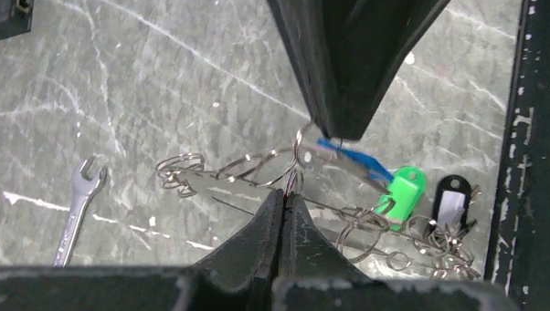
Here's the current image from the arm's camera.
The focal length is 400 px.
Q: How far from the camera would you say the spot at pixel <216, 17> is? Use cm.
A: Estimated at 35.9 centimetres.
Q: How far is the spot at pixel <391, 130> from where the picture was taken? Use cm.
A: 28.3 centimetres, roughly.
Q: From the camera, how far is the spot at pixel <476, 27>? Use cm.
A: Around 27.7 centimetres.
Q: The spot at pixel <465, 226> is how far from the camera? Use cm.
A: Close to 25.3 centimetres.
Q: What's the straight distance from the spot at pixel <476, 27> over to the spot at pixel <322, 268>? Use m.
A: I'd say 0.268 metres.
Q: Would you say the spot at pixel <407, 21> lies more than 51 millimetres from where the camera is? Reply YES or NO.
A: YES
